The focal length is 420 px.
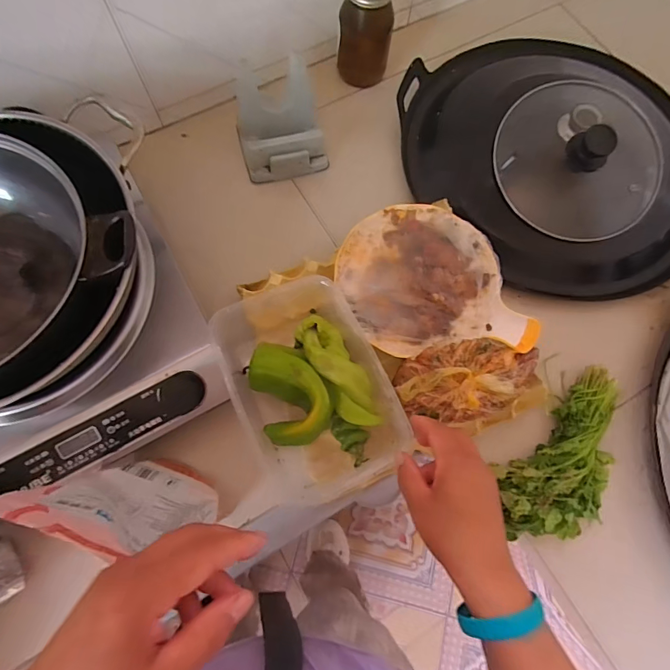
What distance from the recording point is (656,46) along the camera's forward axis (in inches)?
27.27

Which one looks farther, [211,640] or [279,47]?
[279,47]

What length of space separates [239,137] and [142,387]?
392 millimetres

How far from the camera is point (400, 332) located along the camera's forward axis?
0.479m

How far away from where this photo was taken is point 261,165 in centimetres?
57.8

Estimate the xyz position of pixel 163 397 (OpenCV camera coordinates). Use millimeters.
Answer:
(-182, 66, 440)

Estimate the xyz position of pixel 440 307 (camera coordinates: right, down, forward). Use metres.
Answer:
(0.120, -0.031, 0.472)

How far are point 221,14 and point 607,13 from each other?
0.654 meters

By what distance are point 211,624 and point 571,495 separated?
40.2 cm

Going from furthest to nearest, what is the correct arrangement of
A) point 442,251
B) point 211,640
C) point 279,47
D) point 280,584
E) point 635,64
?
point 280,584 → point 635,64 → point 279,47 → point 442,251 → point 211,640

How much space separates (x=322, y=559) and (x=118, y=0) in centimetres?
108.6

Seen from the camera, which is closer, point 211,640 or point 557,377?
point 211,640

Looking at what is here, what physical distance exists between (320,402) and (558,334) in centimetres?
34.6

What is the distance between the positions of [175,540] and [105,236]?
301 mm

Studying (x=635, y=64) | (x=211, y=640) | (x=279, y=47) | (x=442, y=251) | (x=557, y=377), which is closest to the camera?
(x=211, y=640)

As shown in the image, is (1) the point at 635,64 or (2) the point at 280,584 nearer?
(1) the point at 635,64

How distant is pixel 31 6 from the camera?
43.1 centimetres

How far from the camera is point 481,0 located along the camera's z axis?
709 millimetres

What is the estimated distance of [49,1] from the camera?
0.435m

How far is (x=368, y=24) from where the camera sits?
0.574 metres

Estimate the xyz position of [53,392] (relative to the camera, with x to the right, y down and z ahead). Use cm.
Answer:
(-28.0, 5.7, 41.3)

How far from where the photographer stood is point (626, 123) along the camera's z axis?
55.7 cm

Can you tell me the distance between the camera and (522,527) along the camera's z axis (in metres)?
0.459
